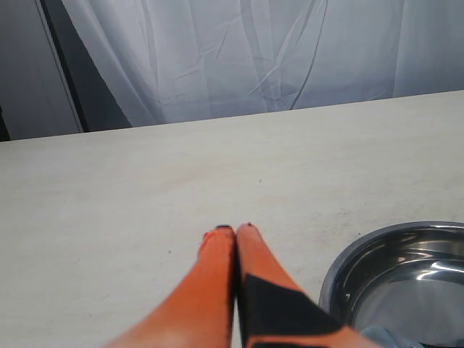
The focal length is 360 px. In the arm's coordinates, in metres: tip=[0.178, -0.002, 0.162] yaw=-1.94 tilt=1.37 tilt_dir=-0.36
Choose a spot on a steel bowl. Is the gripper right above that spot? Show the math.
Steel bowl: at (341, 275)
Where the gripper would land: below the image
Gap right in the image ≈ 0.085 m
Gap up in the image ≈ 0.121 m
Image right, in the arm's axes = (cos(yaw), sin(yaw)) = (cos(-1.94), sin(-1.94)) = (-0.361, -0.933)
Image up, in the arm's axes = (-sin(yaw), cos(yaw)) = (0.933, -0.361)
Move = gap right * image right + gap up * image up = 0.085 * (-0.361, -0.933) + 0.121 * (0.933, -0.361) = (0.082, -0.123) m
Goal = tip + move = (0.178, -0.002) + (0.082, -0.123) = (0.260, -0.125) m
Length of the move = sqrt(0.082^2 + (-0.123)^2) = 0.148 m
Lined up (within 0.02 m)? 0.148 >= 0.02, so no
